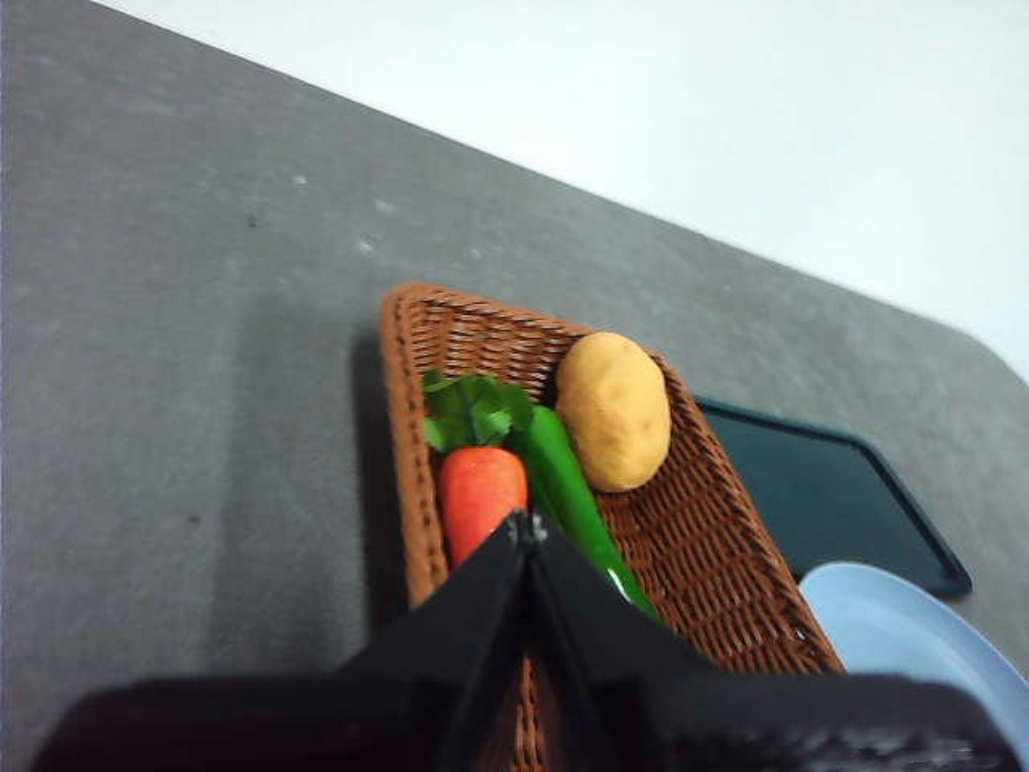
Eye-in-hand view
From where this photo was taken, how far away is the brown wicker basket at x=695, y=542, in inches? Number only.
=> 15.2
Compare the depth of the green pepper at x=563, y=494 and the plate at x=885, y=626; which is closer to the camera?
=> green pepper
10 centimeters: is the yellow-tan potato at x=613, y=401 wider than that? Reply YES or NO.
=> NO.
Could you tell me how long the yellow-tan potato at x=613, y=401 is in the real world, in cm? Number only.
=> 8.8
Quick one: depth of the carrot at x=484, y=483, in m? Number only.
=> 0.326
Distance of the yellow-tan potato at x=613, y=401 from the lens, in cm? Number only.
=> 39.2
